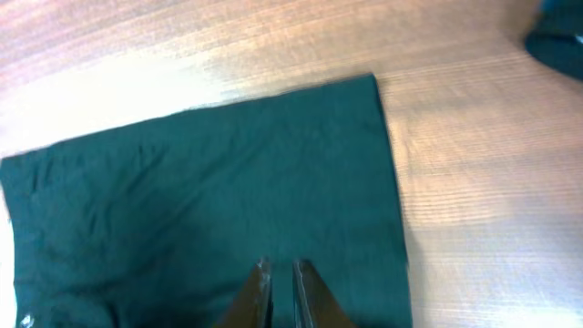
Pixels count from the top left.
Which one is closer up, the cloth @ <209, 190> or point <361, 168>?
Answer: point <361, 168>
depth from camera for point <139, 148>
Answer: 0.353 m
Could you check which is nearer to the camera, point <484, 252> or point <158, 302>?
Answer: point <484, 252>
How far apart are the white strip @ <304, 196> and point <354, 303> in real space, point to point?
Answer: I can't answer that: there isn't a white strip in the photo.
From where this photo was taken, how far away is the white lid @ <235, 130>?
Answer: I can't see the white lid here.
